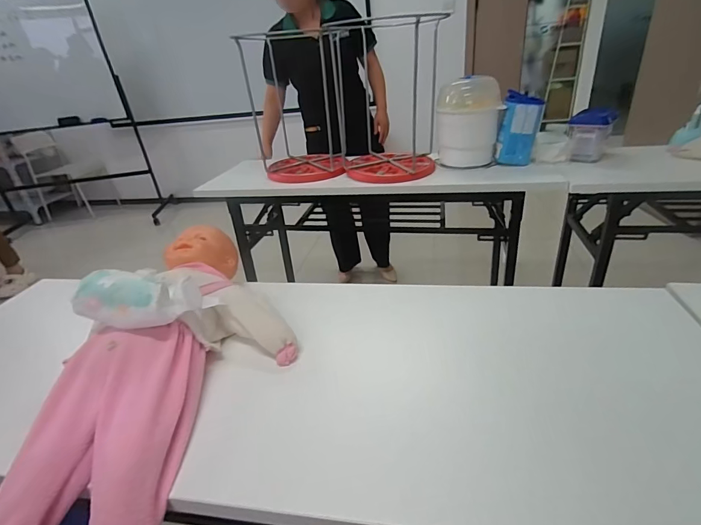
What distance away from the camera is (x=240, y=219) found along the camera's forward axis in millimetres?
1446

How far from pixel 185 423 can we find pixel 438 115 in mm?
1250

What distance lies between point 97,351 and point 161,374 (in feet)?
0.32

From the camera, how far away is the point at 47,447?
408 mm

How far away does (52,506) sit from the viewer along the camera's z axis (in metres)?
0.39

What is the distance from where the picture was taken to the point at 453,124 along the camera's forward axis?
132.1 cm

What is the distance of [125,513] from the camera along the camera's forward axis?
36.2 centimetres

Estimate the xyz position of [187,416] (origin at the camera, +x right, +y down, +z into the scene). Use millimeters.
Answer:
(-195, 184, 460)

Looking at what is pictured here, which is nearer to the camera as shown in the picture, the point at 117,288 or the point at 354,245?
the point at 117,288

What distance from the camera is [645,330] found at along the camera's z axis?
1.820ft

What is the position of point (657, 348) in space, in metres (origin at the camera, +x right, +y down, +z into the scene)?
(0.443, 0.125, 0.538)

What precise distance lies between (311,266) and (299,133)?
1150mm

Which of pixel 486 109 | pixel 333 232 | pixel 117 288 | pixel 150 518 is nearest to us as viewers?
pixel 150 518

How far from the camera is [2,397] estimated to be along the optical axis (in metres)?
0.68

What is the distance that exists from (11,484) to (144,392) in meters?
0.13

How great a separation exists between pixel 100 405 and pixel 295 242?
2316mm

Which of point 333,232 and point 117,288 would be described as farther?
point 333,232

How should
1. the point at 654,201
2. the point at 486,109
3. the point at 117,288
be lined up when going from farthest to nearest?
the point at 654,201, the point at 486,109, the point at 117,288

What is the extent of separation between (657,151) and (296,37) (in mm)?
1492

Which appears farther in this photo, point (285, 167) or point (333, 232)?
point (333, 232)

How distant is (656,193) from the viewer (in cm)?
138.3

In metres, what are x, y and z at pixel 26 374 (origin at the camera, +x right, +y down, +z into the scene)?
(-0.601, 0.208, 0.723)

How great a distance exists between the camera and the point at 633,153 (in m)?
1.38
